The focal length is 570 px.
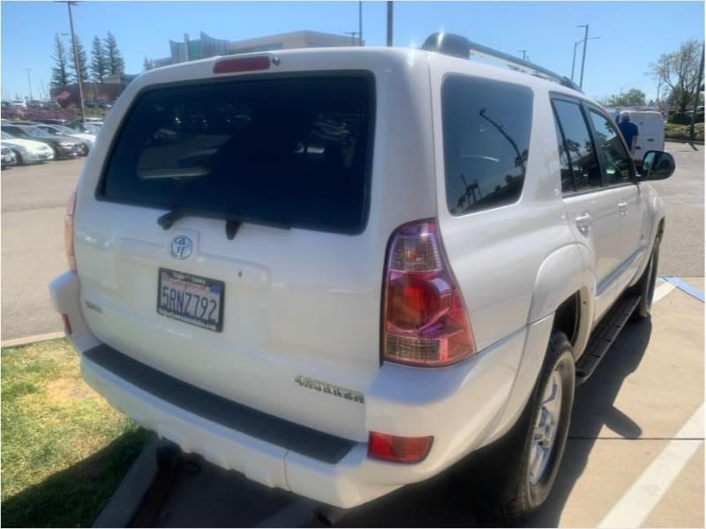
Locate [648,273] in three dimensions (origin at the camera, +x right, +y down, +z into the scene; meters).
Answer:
(2.65, 0.08, 5.12)

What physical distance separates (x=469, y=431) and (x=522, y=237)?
81cm

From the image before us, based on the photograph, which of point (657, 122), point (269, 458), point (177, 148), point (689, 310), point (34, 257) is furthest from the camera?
point (657, 122)

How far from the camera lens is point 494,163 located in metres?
2.29

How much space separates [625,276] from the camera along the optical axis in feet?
13.2

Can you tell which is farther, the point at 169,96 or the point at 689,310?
the point at 689,310

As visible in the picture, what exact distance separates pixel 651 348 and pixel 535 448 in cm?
266

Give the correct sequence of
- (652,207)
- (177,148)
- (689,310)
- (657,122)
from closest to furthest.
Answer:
(177,148) < (652,207) < (689,310) < (657,122)

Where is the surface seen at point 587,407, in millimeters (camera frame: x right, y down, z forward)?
(1533, 939, 3740)

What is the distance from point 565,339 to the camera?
2623 mm

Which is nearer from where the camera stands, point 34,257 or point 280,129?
point 280,129

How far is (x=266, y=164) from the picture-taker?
7.18ft

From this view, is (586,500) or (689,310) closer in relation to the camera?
(586,500)

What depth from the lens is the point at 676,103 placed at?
5194cm

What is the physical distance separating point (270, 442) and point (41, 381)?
2.61 metres

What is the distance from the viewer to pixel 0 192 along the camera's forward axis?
603 inches

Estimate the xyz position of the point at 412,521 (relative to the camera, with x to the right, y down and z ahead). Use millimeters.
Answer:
(276, 1194, 2652)

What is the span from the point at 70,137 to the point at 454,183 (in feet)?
100

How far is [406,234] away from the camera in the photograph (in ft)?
6.03

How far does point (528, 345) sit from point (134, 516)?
1958 mm

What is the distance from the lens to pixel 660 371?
4273 millimetres

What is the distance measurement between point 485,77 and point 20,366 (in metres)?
3.71

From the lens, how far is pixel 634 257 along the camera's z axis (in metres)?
4.21
